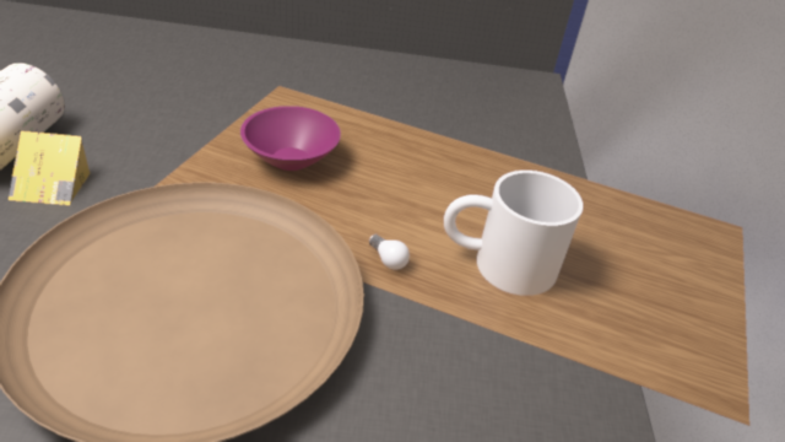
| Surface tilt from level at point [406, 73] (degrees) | 0 |
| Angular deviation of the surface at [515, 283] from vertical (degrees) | 0 |
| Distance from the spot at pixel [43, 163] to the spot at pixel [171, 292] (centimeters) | 20 |
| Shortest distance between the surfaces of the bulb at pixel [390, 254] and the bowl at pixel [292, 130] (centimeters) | 11 |
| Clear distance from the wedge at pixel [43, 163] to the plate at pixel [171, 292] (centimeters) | 5 |
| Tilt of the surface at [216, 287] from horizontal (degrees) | 0 |
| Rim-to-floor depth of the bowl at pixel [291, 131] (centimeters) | 3 |
